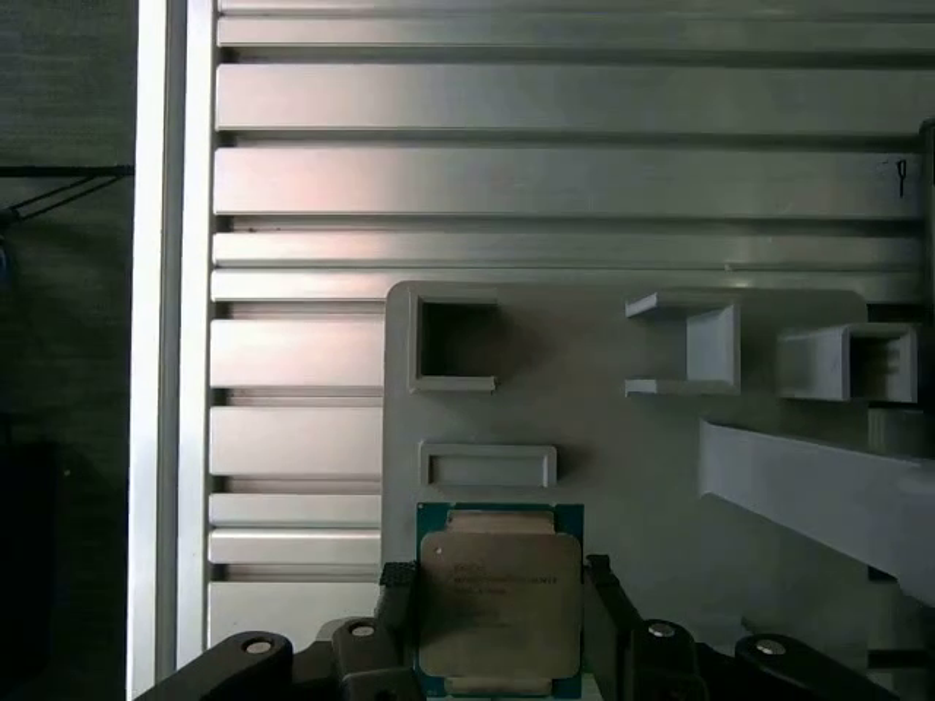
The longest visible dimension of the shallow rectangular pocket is 0.058 m.
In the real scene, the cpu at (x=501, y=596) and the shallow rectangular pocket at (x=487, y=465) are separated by 0.098 m, point to point.
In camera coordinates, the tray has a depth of 0.257 m.
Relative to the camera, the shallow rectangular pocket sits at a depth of 0.246 m.
